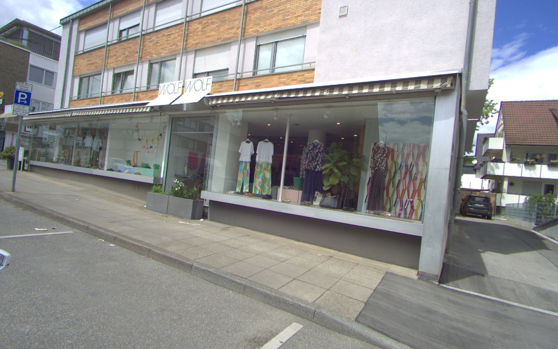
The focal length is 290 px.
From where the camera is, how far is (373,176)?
6186mm

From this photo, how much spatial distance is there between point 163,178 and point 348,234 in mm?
6213

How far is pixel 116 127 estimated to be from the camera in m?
11.8

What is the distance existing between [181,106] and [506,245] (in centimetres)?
1119

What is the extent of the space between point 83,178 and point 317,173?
10.6 metres

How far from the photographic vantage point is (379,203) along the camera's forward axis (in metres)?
5.92

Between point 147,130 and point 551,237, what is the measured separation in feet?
57.1

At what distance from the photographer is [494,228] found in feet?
47.0

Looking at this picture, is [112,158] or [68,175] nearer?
[112,158]

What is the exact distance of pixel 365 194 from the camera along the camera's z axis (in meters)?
6.57

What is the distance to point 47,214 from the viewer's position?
6.70m

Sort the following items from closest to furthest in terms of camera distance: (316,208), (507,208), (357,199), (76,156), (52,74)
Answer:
(316,208) < (357,199) < (76,156) < (507,208) < (52,74)

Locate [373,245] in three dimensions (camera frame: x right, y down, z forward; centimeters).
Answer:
(183, 118, 560)

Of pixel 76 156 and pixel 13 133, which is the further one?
pixel 13 133

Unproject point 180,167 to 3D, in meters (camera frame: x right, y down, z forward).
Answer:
(-3.34, -0.50, 9.66)

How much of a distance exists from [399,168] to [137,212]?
6.91m

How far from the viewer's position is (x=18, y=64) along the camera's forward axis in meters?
28.6

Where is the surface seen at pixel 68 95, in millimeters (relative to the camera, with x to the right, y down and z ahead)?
(-13530, -5337, 18284)

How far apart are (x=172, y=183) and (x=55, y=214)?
331 cm

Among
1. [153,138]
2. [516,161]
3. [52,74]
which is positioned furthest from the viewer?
[52,74]

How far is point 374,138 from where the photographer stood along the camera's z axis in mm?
6713

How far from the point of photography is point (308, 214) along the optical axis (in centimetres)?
605

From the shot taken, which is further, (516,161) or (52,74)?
(52,74)
